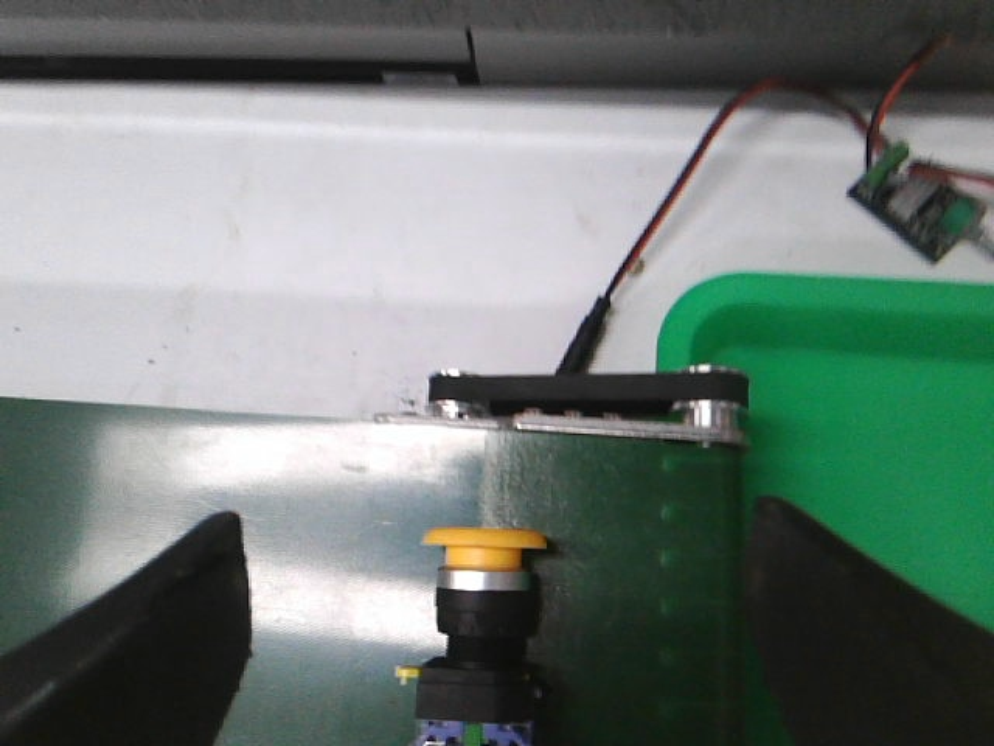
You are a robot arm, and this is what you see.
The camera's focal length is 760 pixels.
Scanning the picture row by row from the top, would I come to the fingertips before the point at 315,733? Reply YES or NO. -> YES.
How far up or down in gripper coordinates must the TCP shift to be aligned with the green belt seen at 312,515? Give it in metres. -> The up/down move of the end effector in its own frame that lines it up with the green belt seen at 312,515 is 0.071 metres down.
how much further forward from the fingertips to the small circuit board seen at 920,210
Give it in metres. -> Around 0.243 metres forward.
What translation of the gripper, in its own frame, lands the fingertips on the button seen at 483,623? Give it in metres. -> The hand-frame displacement from the fingertips to the button seen at 483,623 is 0.006 metres to the left, 0.082 metres down and 0.086 metres forward.
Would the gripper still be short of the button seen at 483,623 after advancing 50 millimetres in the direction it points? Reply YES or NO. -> YES
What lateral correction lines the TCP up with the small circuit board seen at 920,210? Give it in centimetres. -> Just about 18.3 centimetres to the right.
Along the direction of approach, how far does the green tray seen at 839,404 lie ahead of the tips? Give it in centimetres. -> Estimated 19.6 centimetres.
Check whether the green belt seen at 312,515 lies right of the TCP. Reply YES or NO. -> NO
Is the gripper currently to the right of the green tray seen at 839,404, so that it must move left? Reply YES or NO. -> NO
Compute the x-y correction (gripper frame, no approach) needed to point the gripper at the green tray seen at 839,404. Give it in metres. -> The gripper should go 0.140 metres to the right and 0.061 metres down.
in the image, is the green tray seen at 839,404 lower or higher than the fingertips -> In the image, the green tray seen at 839,404 appears higher than the fingertips.
